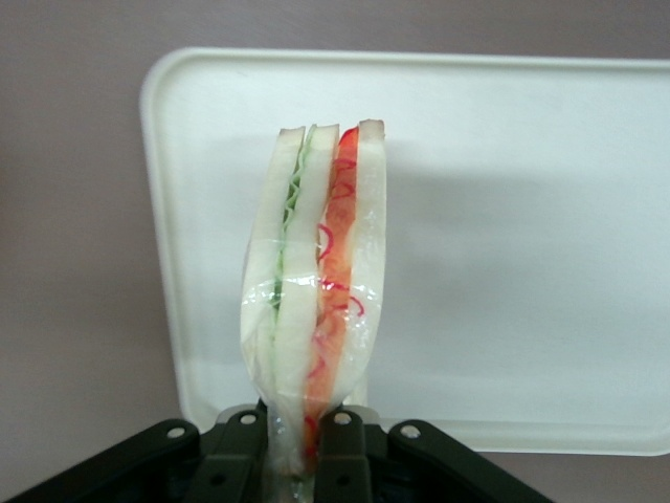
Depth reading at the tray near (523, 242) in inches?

10.1 inches.

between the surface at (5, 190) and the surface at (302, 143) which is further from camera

The surface at (5, 190).

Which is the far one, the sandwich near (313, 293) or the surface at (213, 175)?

The surface at (213, 175).

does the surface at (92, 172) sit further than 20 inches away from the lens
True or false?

False.

